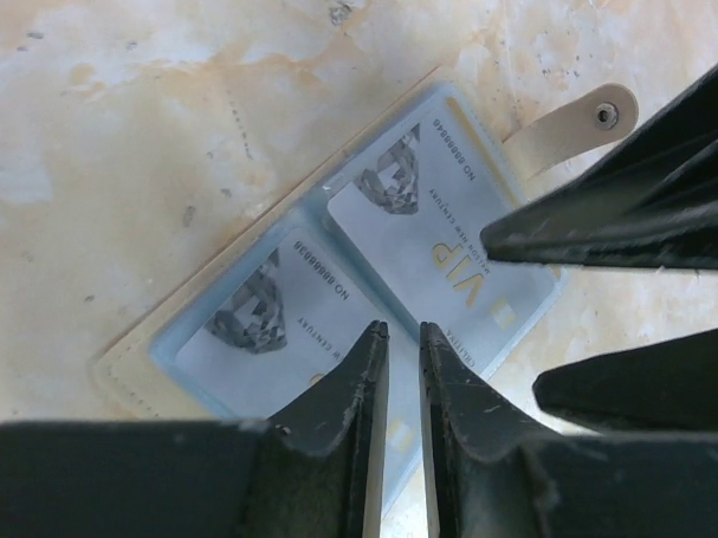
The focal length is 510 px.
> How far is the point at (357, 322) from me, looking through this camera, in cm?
approx. 16.9 cm
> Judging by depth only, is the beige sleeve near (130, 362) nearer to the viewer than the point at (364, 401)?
nope
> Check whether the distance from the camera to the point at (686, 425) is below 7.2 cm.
nope
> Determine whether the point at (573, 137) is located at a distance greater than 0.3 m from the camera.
nope
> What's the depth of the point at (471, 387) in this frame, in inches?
approx. 3.7 in
